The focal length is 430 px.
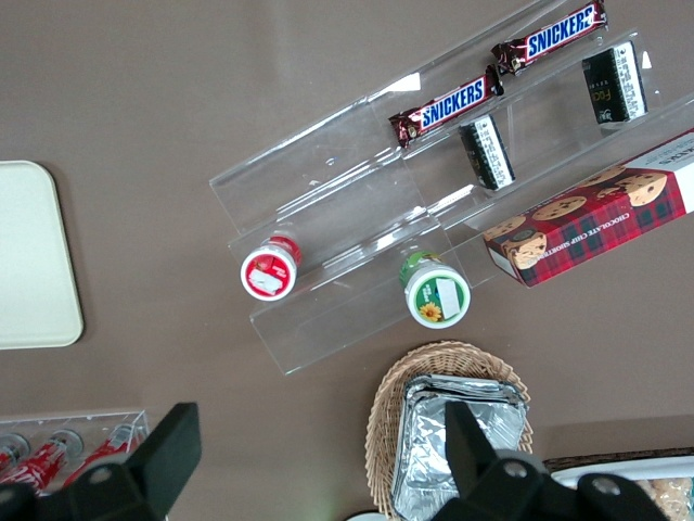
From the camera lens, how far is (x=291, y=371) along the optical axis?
0.51 meters

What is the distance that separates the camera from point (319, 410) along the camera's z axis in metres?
0.64

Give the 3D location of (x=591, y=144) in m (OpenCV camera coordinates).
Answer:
(0.300, -0.142, 0.546)

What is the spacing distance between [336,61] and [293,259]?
10.30 inches

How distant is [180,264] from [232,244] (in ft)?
0.26

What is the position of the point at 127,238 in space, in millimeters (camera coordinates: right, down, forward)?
(-299, -25, 572)

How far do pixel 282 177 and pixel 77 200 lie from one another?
266mm

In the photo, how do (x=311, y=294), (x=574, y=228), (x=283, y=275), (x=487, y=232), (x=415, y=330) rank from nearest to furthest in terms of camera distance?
(x=574, y=228), (x=283, y=275), (x=487, y=232), (x=311, y=294), (x=415, y=330)

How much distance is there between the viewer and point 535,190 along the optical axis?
22.16 inches

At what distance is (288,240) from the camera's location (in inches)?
19.01

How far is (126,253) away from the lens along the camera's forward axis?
577mm

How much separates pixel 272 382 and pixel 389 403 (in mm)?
171

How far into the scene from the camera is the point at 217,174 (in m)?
0.55

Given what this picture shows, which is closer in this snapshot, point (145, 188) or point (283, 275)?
point (283, 275)

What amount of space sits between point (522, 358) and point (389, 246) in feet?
0.94

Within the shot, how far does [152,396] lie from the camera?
2.062 feet

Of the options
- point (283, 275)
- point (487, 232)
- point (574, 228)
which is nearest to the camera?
point (574, 228)

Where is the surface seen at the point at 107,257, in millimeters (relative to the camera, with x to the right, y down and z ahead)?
(-328, 1, 578)

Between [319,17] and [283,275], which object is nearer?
[283,275]

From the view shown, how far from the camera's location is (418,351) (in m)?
0.60

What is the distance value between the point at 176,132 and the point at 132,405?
396 millimetres

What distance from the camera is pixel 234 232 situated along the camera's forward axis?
0.57m
